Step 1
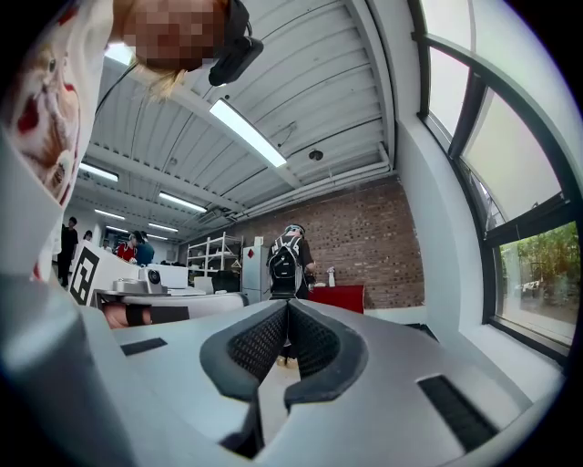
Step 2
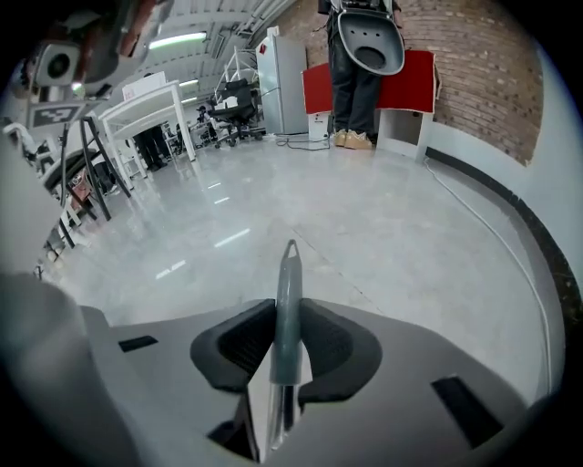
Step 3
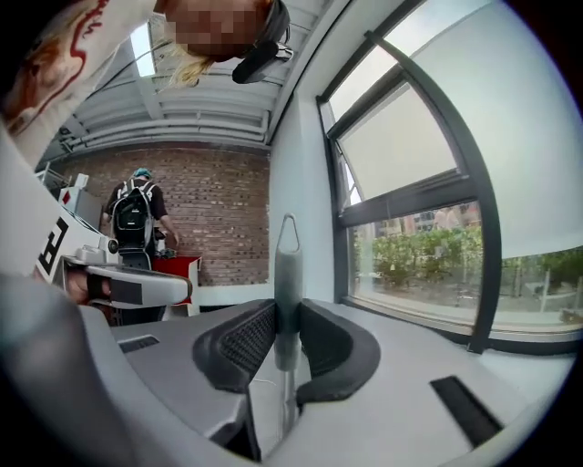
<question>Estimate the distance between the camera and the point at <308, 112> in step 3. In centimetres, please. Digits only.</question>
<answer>121</answer>
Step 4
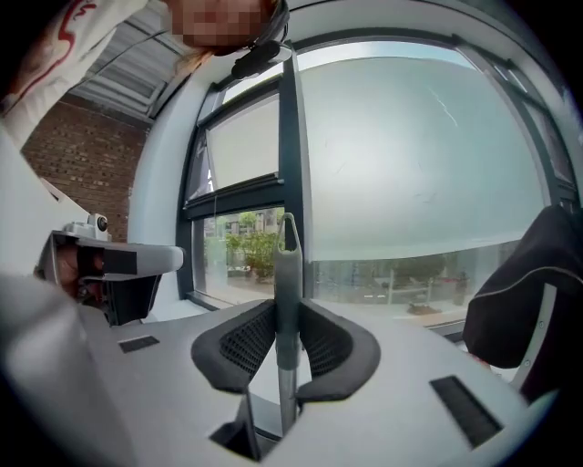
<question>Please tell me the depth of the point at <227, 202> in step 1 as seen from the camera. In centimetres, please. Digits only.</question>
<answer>348</answer>
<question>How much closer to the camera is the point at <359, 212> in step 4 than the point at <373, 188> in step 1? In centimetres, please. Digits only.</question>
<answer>176</answer>
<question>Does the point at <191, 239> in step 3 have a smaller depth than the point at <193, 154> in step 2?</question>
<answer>No.</answer>
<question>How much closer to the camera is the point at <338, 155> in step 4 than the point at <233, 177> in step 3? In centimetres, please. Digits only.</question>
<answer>143</answer>
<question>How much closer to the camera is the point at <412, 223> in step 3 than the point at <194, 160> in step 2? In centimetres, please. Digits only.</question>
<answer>44</answer>
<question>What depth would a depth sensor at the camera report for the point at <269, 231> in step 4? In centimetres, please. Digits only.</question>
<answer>71</answer>
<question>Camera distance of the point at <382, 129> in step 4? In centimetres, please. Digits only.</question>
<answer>49</answer>
